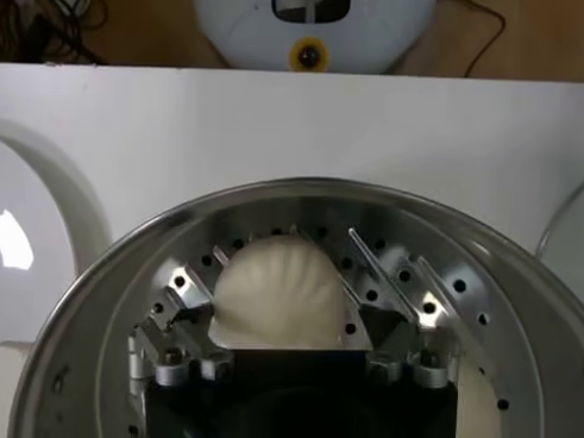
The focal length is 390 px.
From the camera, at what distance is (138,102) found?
38.4 centimetres

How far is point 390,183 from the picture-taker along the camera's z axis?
384 mm

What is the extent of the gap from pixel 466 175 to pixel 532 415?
21.4 centimetres

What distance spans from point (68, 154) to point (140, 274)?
0.228 metres

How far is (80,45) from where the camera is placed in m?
0.978

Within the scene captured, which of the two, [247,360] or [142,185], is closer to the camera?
[247,360]

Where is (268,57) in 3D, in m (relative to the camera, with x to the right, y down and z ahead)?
(-0.055, -0.361, 0.870)

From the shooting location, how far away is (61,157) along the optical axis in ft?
1.282

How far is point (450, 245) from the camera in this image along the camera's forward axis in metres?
0.233

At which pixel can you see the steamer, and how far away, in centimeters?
[86,344], 22.4 centimeters

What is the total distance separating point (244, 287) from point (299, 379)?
0.090 metres

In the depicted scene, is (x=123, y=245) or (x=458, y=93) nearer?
(x=123, y=245)

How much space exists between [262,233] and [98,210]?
0.239 m

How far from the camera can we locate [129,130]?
0.387m

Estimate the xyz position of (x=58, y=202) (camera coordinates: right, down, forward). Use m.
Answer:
(-0.246, -0.017, 0.394)

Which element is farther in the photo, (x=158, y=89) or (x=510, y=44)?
(x=510, y=44)

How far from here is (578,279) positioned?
1.248 ft

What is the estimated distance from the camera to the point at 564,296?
16.5 cm
